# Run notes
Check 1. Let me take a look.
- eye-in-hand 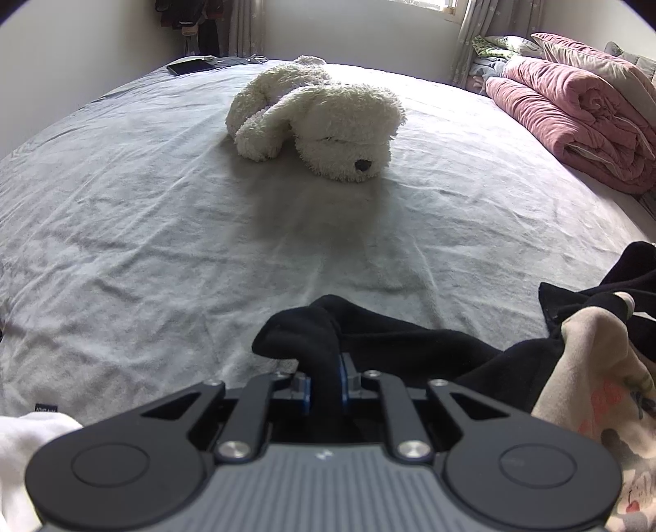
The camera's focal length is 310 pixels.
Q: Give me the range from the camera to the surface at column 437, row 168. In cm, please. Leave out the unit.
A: 39.7
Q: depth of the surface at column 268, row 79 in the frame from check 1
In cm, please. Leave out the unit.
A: 38.0
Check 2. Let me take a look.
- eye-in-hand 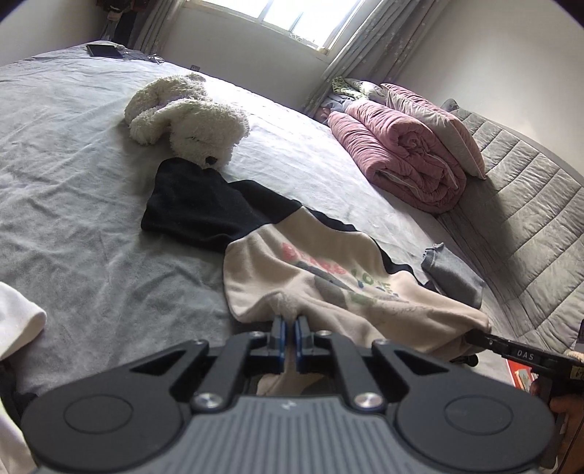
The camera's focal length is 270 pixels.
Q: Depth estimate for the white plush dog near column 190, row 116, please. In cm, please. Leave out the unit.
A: 36.8
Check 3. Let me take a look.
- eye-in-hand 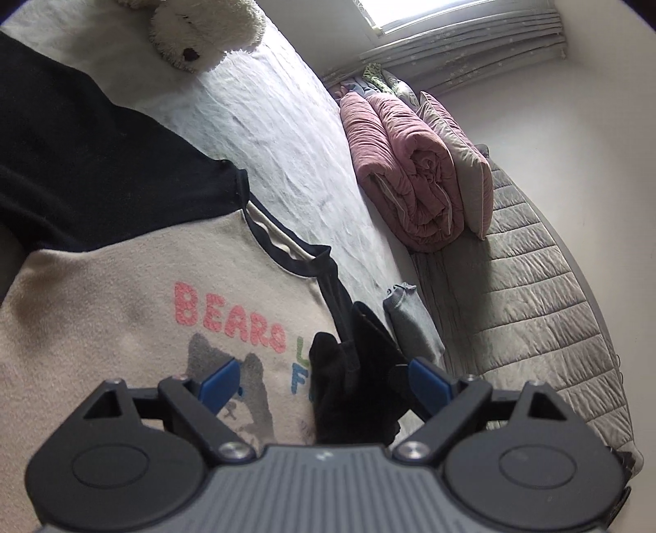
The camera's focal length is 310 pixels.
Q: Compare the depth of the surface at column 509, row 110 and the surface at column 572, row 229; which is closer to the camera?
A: surface at column 572, row 229
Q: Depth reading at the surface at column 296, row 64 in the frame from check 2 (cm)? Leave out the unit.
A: 196.9
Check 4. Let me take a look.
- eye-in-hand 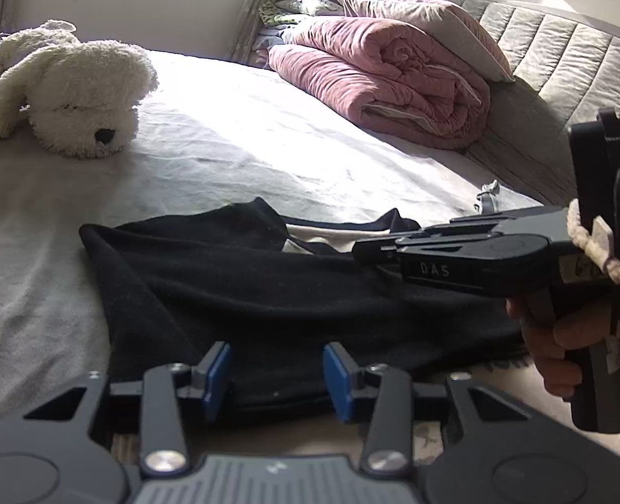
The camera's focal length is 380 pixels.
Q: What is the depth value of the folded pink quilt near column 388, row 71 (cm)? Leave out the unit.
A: 88.6
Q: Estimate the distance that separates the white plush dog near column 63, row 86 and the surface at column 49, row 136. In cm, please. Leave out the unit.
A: 4.9
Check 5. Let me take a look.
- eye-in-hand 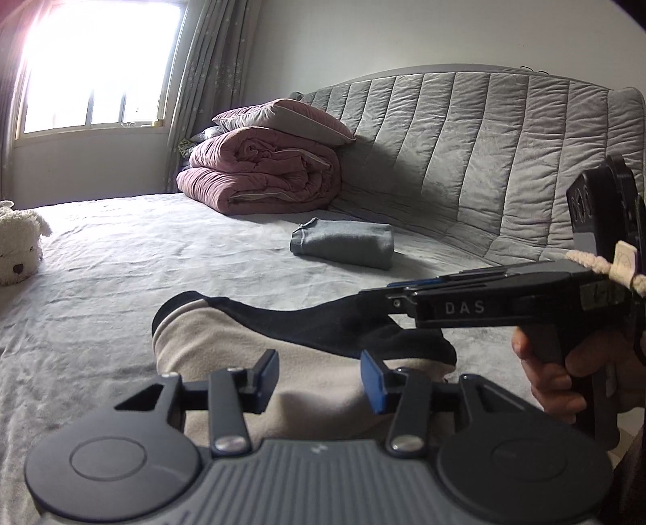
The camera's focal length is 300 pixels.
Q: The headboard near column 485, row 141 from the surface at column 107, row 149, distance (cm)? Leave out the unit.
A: 251.0
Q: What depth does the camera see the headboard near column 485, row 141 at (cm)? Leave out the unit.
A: 72.3
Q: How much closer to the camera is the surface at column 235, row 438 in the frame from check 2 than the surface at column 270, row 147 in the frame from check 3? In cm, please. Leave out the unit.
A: 34.1
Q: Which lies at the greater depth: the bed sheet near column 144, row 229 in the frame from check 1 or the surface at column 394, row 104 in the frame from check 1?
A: surface at column 394, row 104 in the frame from check 1
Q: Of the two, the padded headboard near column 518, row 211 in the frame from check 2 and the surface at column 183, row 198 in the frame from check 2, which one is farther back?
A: padded headboard near column 518, row 211 in the frame from check 2
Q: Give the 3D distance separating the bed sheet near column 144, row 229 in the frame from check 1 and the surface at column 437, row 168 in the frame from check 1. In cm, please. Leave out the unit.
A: 38.4
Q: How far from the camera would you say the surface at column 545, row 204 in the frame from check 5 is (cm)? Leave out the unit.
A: 58.0
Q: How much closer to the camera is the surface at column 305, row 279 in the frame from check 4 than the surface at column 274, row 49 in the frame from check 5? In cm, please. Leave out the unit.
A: 156.0
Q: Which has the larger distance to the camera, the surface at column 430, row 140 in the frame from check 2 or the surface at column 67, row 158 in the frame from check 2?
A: surface at column 430, row 140 in the frame from check 2
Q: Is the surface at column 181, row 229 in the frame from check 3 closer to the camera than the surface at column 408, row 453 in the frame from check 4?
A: no
